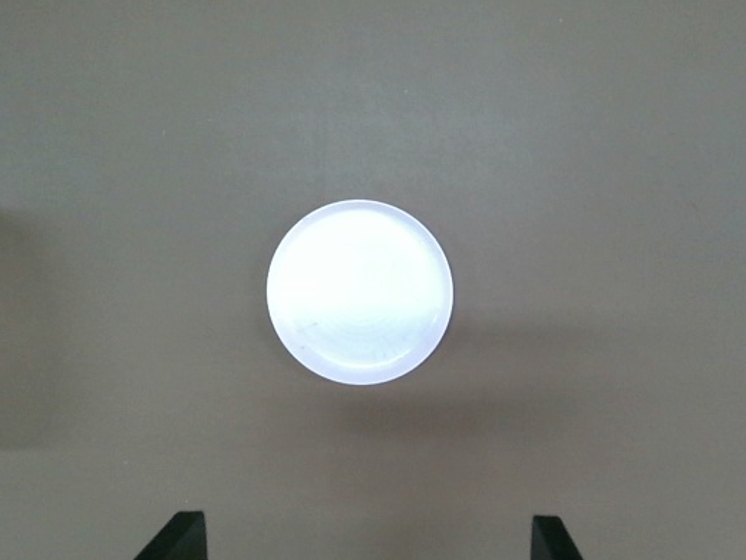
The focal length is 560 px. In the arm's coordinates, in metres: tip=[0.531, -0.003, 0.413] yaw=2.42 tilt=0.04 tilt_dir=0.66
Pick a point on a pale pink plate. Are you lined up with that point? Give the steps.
Pale pink plate: pixel (360, 290)
Spot straight below the gripper: (399, 322)
Error right in the image ≈ -0.038 m
Error up in the image ≈ 0.032 m
Image right, in the arm's axes = (cos(yaw), sin(yaw)) = (cos(2.42), sin(2.42)) = (-0.751, 0.661)
Image up, in the arm's axes = (-sin(yaw), cos(yaw)) = (-0.661, -0.751)
Move = error right × image right + error up × image up = -0.038 × (-0.751, 0.661) + 0.032 × (-0.661, -0.751) = (0.007, -0.049) m
New position = tip + move = (0.531, -0.003) + (0.007, -0.049) = (0.538, -0.052) m
Distance to move = √(0.007² + (-0.049)²) = 0.049 m
Lined up (within 0.02 m)? 0.049 ≥ 0.02, so no
